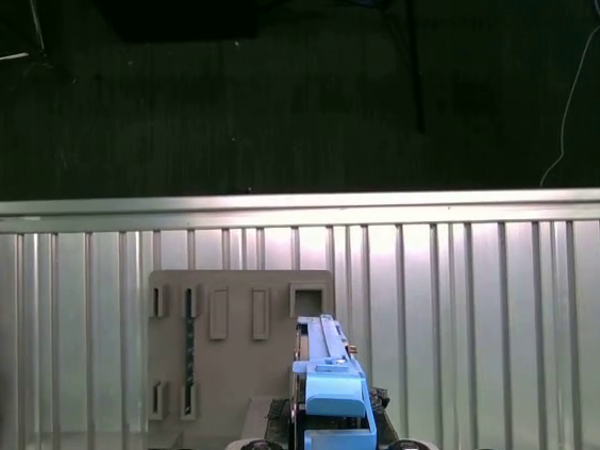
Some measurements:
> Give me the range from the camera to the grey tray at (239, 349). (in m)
0.463
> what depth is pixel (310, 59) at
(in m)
1.329
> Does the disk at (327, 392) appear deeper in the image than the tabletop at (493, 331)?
No.
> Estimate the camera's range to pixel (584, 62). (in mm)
1344
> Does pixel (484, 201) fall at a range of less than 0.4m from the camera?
No.
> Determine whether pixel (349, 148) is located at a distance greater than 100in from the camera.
No.
